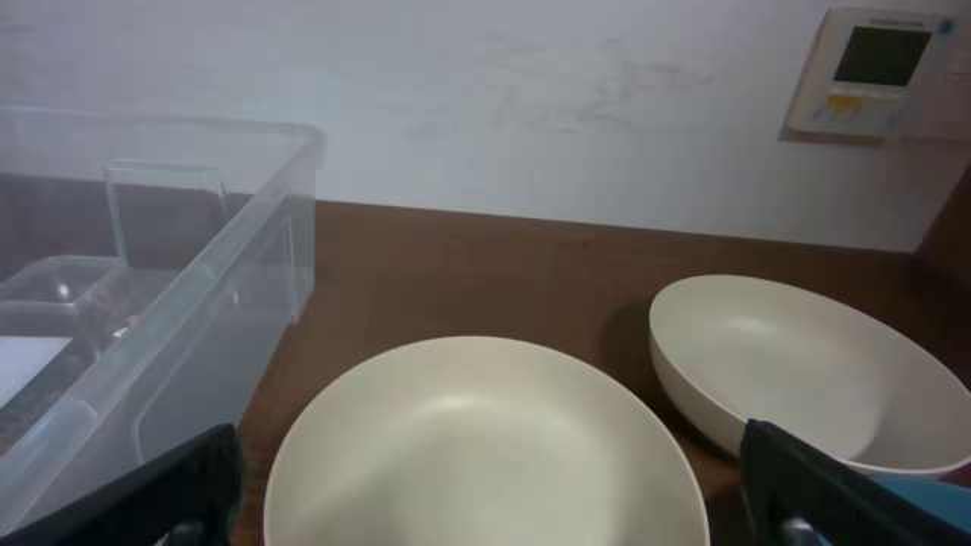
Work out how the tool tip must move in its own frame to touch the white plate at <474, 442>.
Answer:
0.5cm to the left, 15.6cm down, 16.6cm forward
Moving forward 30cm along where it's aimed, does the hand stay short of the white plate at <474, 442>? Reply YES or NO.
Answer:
NO
